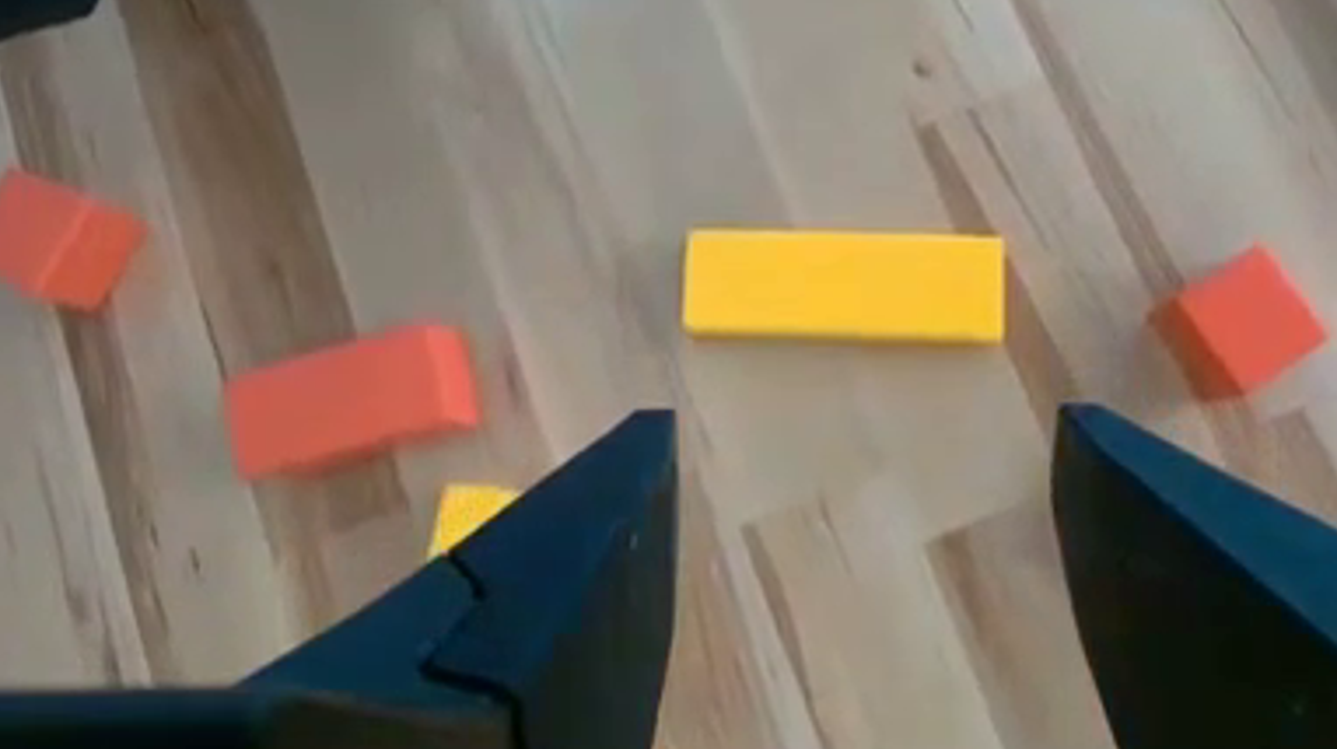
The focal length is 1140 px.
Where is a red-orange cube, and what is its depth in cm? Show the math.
Position in the image: (1240, 320)
Opposite edges: (1183, 365), (1297, 285)
Size in the image = √((1297 − 1183)² + (365 − 285)²) = 139 px
Real size ≈ 3.6 cm
Distance = focal length × real size / size in the image = 1140 × 3.6 / 139 = 29.5 cm
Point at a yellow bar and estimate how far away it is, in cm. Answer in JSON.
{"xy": [848, 285], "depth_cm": 32.2}
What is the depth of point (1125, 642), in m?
0.088
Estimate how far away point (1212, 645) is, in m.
0.074
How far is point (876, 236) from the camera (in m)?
0.325
